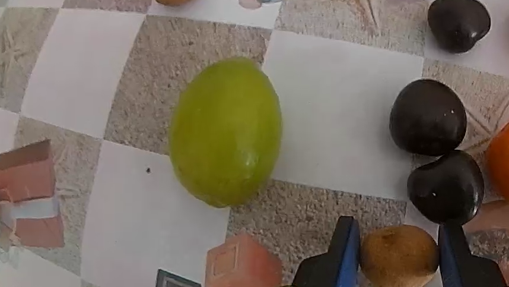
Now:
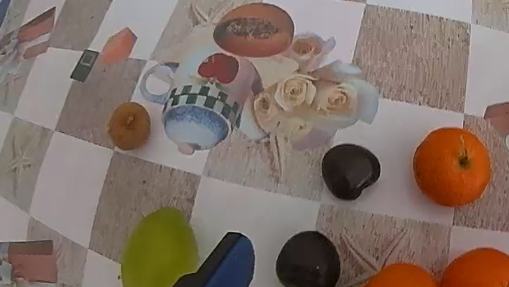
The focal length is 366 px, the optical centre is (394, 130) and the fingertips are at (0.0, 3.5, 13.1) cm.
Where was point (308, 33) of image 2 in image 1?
out of view
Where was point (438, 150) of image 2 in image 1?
out of view
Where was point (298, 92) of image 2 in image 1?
out of view
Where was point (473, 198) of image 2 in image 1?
out of view
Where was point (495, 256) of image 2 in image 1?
out of view
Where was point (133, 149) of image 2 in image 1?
[177, 6]
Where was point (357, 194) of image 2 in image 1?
[469, 46]
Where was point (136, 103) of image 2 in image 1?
out of view
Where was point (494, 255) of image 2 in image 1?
out of view
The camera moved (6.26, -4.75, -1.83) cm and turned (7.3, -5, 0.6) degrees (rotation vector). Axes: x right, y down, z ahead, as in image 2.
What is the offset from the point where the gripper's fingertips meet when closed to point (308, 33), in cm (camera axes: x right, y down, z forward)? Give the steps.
In image 1: out of view, so can't triangulate
Estimated depth ≈ 20.9 cm
Right of the camera ≈ -5.1 cm
Down from the camera ≈ -5.8 cm
From the fingertips = (right, down, depth) - fingertips = (-5.1, -5.8, 20.9) - (0.0, 3.5, 13.1) = (-5.1, -9.3, 7.8) cm
Would the fingertips close on that exact spot? no
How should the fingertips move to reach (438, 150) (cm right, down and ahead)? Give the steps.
In image 1: out of view, so can't triangulate
Estimated depth ≈ 16.2 cm
Right of the camera = (x - centre x) × depth / focal length = (438 - 394) × 16.2 / 366 = 1.9 cm
Down from the camera = (y - centre y) × depth / focal length = (150 - 130) × 16.2 / 366 = 0.9 cm
From the fingertips = (right, down, depth) - fingertips = (1.9, 0.9, 16.2) - (0.0, 3.5, 13.1) = (1.9, -2.6, 3.1) cm
Would the fingertips close on that exact spot? no
